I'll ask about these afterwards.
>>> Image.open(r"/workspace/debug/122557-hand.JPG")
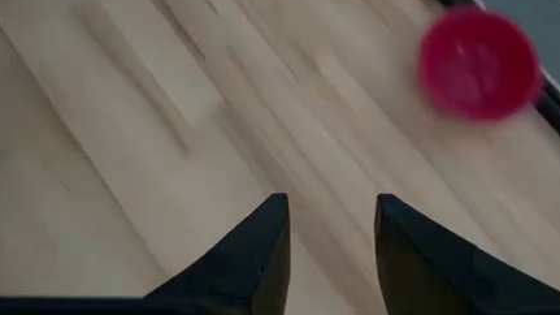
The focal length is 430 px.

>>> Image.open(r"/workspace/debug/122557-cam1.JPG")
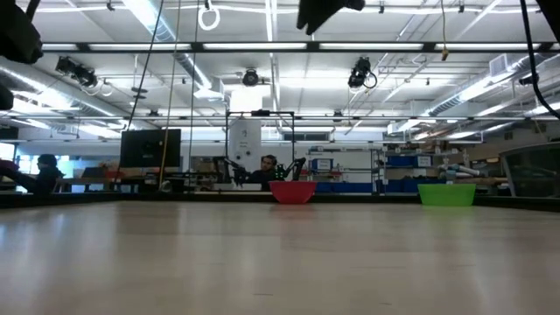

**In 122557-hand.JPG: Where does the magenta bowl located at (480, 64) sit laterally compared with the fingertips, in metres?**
right: 0.174

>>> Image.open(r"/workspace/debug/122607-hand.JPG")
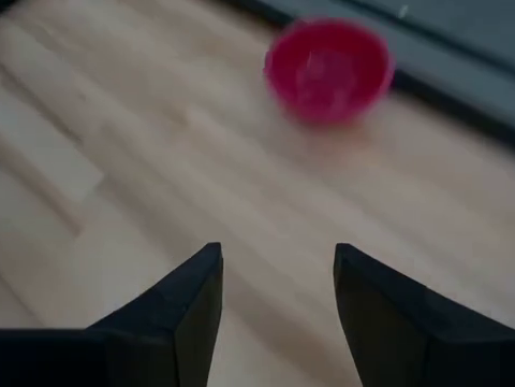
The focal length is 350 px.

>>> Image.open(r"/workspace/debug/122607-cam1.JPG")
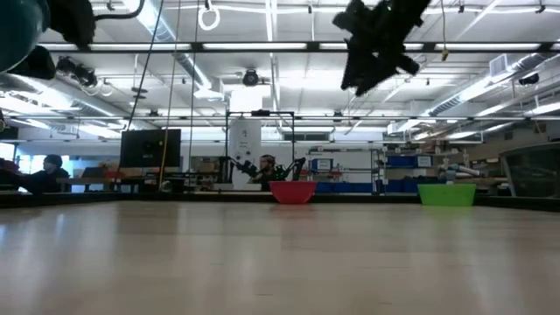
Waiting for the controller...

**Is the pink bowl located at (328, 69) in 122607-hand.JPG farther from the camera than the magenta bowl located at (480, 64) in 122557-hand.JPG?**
no

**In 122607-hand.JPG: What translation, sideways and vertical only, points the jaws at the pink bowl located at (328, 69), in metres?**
right: 0.074 and up: 0.051

